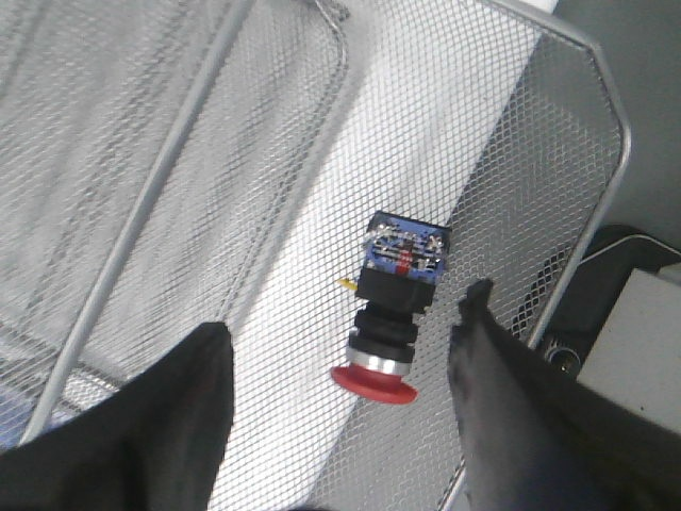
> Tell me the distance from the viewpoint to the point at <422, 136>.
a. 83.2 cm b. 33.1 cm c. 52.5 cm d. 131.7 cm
b. 33.1 cm
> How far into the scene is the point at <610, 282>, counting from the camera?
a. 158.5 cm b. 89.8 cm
b. 89.8 cm
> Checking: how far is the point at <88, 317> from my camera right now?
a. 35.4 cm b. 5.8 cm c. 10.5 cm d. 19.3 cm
d. 19.3 cm
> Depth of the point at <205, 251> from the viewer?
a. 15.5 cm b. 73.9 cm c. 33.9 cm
c. 33.9 cm
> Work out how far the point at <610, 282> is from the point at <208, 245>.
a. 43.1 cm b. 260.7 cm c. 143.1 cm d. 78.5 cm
d. 78.5 cm
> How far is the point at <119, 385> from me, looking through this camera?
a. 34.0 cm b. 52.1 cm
a. 34.0 cm
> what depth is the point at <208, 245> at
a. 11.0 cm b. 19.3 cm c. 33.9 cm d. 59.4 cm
c. 33.9 cm
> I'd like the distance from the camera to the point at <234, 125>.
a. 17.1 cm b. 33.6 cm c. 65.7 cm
b. 33.6 cm
